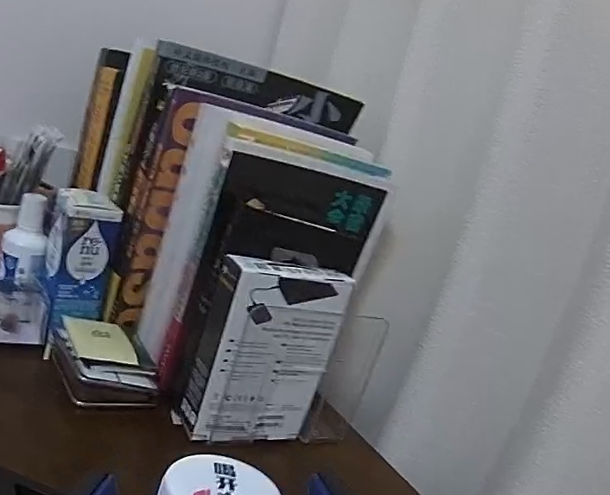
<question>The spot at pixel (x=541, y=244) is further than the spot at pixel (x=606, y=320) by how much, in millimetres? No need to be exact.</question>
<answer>around 73 mm</answer>
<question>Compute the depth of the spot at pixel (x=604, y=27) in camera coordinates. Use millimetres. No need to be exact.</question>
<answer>around 470 mm</answer>
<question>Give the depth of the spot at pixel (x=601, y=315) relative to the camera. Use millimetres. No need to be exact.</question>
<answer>around 433 mm</answer>
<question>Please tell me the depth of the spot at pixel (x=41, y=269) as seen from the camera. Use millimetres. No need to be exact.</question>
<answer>around 555 mm</answer>
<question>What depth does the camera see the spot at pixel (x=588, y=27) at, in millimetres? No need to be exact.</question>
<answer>around 480 mm</answer>
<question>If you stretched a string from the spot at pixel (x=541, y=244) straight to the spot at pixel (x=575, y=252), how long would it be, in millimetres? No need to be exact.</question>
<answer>around 30 mm</answer>
